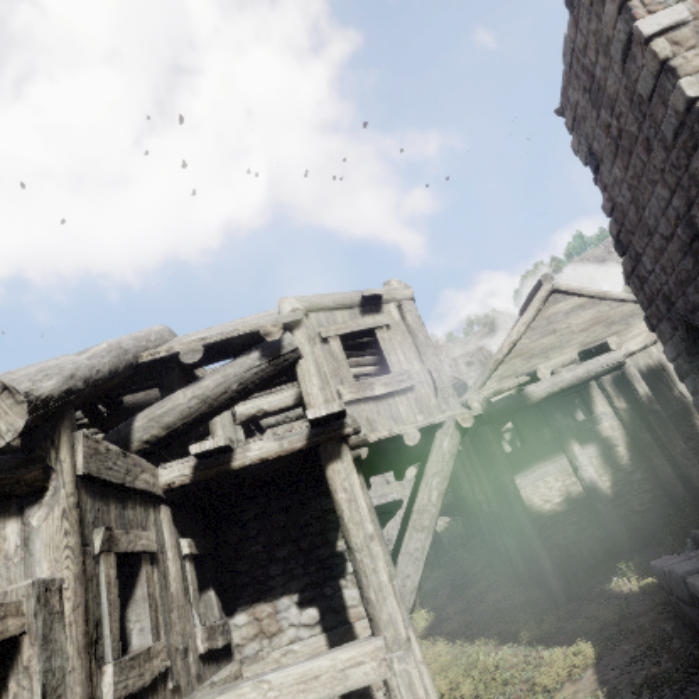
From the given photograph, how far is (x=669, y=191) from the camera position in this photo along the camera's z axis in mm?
9045

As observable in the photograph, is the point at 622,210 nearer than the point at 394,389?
No

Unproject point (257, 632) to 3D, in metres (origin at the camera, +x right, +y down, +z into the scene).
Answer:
(-1.41, 4.33, 8.50)

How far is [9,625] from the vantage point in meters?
3.05

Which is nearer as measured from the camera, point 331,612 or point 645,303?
point 331,612

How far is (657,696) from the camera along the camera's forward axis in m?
8.20

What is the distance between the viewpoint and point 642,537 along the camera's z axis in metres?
16.0

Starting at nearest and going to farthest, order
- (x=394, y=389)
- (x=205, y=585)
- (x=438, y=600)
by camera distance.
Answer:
1. (x=205, y=585)
2. (x=394, y=389)
3. (x=438, y=600)

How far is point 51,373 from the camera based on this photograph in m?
5.00

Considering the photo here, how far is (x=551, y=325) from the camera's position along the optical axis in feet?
60.7

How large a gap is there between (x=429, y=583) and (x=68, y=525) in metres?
22.8

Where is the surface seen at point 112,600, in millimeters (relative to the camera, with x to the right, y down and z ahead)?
(-2205, 2323, 5144)

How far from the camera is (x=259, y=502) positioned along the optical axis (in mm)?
9224

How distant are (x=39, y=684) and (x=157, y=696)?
122 inches

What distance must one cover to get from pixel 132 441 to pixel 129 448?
98 mm

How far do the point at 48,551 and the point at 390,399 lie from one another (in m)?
6.33

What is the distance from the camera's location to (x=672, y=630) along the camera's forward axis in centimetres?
999

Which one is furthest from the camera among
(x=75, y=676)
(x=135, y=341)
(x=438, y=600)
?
(x=438, y=600)

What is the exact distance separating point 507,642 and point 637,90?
12.6 meters

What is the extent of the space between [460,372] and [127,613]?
36.4 metres

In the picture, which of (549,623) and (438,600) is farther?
(438,600)

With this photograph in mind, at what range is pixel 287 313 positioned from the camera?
8017 mm

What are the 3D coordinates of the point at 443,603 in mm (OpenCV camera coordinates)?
(3495, 9419, 20460)
